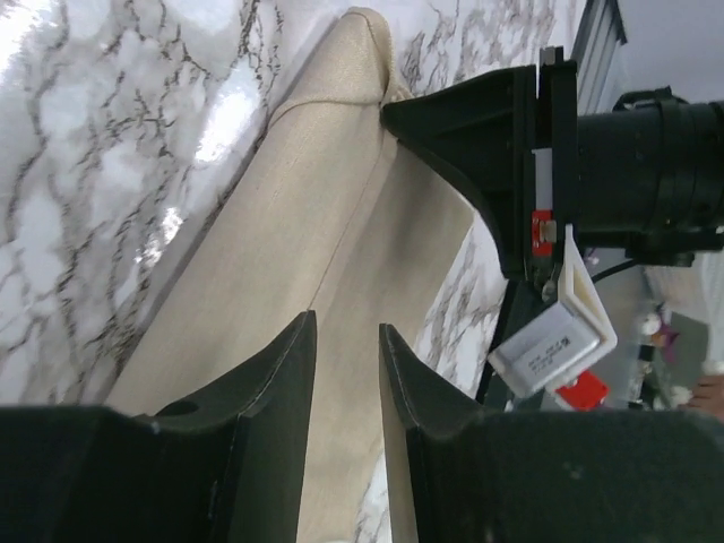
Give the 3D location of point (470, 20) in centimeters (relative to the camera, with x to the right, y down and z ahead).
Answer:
(8.0, -19.6, 33.6)

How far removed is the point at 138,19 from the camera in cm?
17.0

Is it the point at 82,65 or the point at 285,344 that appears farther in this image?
the point at 82,65

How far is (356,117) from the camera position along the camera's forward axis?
0.240 metres

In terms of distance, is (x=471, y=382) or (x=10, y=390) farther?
(x=471, y=382)

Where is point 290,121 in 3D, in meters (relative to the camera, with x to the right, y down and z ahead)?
(-0.035, -0.073, 0.207)

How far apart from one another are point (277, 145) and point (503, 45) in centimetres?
27.3

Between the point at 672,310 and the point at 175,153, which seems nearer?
the point at 175,153

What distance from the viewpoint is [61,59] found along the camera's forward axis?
15.3 centimetres

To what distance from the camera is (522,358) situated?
0.618 ft

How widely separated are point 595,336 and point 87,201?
0.668ft

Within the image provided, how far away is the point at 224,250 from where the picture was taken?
18.8cm

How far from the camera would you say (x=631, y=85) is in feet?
2.110

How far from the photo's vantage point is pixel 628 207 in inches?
7.77

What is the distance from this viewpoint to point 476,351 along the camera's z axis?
14.95 inches

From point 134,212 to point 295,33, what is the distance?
12.3cm

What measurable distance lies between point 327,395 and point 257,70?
0.169 meters
